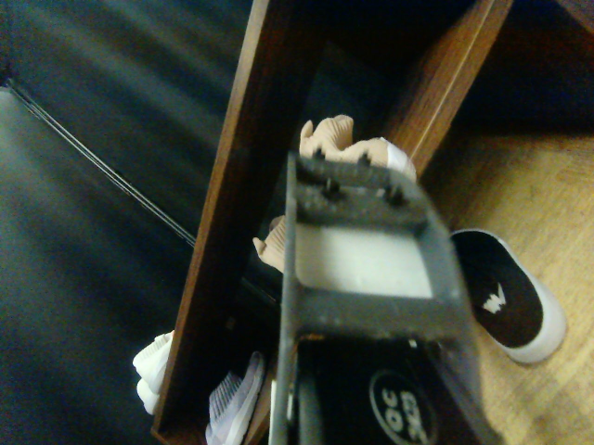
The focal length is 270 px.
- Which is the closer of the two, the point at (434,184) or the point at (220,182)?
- The point at (220,182).
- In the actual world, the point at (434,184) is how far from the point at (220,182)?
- 275 millimeters.
